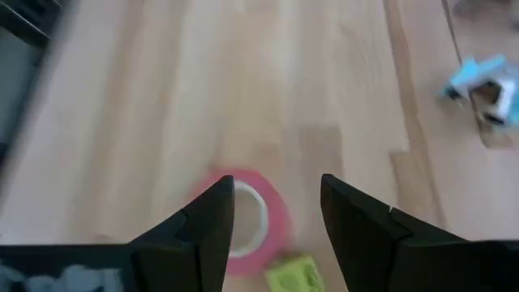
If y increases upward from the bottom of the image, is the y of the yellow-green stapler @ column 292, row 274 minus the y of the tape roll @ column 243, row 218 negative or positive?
Negative.

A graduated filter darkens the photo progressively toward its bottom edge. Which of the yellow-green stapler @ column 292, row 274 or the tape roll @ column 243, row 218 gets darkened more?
The yellow-green stapler.

